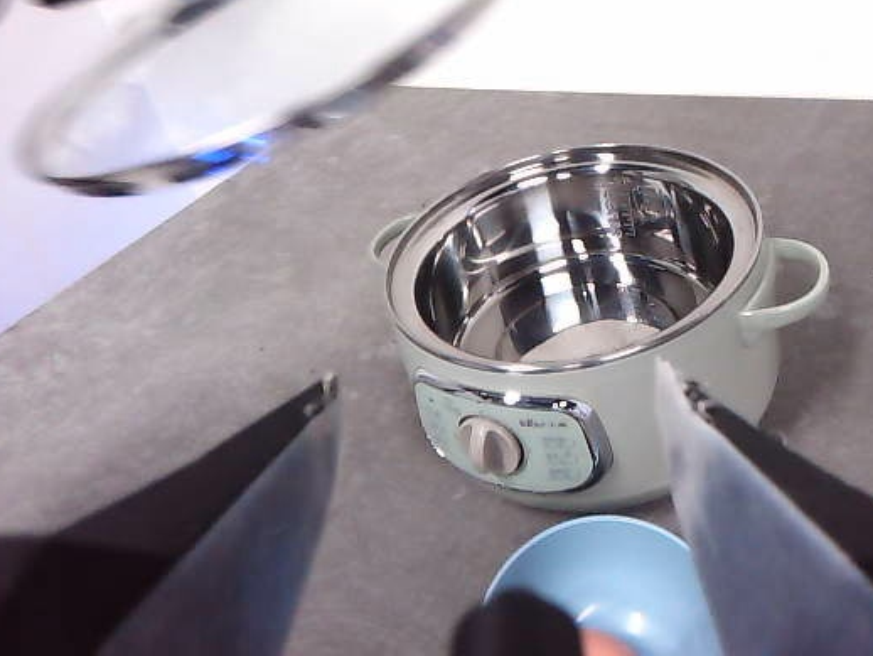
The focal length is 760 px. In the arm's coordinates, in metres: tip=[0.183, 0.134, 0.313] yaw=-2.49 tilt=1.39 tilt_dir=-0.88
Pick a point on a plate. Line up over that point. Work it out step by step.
Plate: at (627, 574)
Where the gripper would land: below the picture
Gap right in the picture ≈ 0.016 m
Gap up in the picture ≈ 0.155 m
Picture right, in the arm's axes = (cos(yaw), sin(yaw)) = (cos(-2.49), sin(-2.49)) = (-0.795, -0.606)
Picture up, in the arm's axes = (-sin(yaw), cos(yaw)) = (0.606, -0.795)
Move = gap right × picture right + gap up × picture up = 0.016 × (-0.795, -0.606) + 0.155 × (0.606, -0.795) = (0.081, -0.133) m
Target = tip + move = (0.183, 0.134) + (0.081, -0.133) = (0.264, 0.001) m
Length of the move = √(0.081² + (-0.133)²) = 0.156 m
Lined up to begin with (within 0.02 m)? 0.156 ≥ 0.02, so no
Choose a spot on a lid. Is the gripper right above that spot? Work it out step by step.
Lid: at (275, 24)
Where the gripper would land: below the picture
Gap right in the picture ≈ -0.086 m
Gap up in the picture ≈ 0.195 m
Picture right, in the arm's axes = (cos(yaw), sin(yaw)) = (cos(-2.49), sin(-2.49)) = (-0.795, -0.606)
Picture up, in the arm's axes = (-sin(yaw), cos(yaw)) = (0.606, -0.795)
Move = gap right × picture right + gap up × picture up = -0.086 × (-0.795, -0.606) + 0.195 × (0.606, -0.795) = (0.187, -0.103) m
Target = tip + move = (0.183, 0.134) + (0.187, -0.103) = (0.370, 0.031) m
Length of the move = √(0.187² + (-0.103)²) = 0.213 m
Lined up (within 0.02 m)? 0.213 ≥ 0.02, so no
